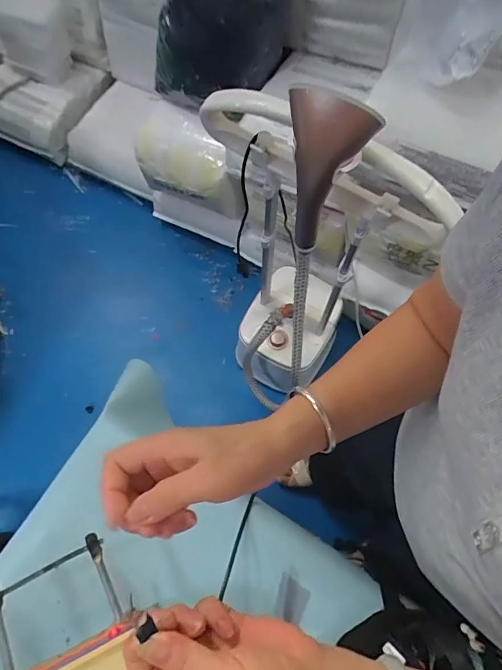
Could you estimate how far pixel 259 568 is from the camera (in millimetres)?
564

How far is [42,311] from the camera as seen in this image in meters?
1.392

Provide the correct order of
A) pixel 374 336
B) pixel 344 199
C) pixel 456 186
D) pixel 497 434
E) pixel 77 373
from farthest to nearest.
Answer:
1. pixel 77 373
2. pixel 456 186
3. pixel 344 199
4. pixel 374 336
5. pixel 497 434

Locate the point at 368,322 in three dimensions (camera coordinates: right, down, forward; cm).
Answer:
(34.1, -3.7, 129.0)

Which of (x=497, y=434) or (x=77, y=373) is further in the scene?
(x=77, y=373)

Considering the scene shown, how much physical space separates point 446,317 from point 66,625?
0.542 metres

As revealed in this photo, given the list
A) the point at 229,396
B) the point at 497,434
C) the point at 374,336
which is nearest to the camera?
the point at 497,434

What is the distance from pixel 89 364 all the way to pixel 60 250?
401 mm

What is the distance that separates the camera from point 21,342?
52.96 inches

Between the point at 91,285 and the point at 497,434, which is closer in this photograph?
the point at 497,434

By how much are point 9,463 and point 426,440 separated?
1.278 meters

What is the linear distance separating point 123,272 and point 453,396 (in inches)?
51.37

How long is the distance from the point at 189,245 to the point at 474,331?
4.237ft

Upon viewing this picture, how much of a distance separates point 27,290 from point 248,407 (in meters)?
0.793

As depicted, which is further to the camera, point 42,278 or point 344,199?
point 42,278

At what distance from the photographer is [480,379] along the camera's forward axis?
0.861ft

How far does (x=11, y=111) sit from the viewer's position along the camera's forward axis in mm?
1266

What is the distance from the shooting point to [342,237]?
4.003ft

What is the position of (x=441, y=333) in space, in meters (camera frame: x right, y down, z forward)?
(0.162, -0.002, 0.377)

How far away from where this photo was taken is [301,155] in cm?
58.4

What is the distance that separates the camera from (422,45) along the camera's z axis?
756 millimetres

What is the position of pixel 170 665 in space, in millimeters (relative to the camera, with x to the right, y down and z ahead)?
(-49, 200, 269)

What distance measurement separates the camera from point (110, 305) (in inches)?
55.88
